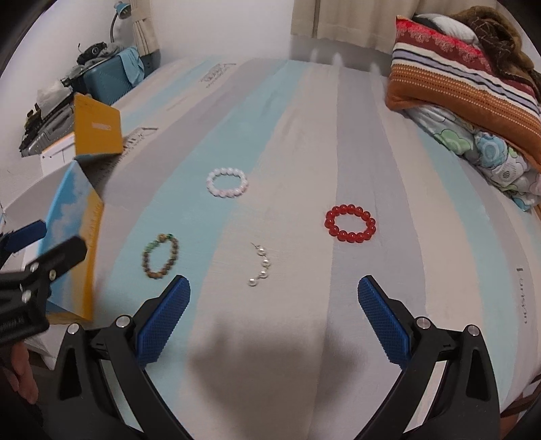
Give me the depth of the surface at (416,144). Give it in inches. 19.2 inches.
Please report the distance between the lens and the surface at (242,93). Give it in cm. 60.9 centimeters.
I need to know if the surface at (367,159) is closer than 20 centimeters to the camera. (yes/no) No.
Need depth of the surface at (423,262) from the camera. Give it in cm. 25.7 centimeters.
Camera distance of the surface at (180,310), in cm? 9.0 centimeters.
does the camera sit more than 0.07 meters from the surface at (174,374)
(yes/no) Yes.
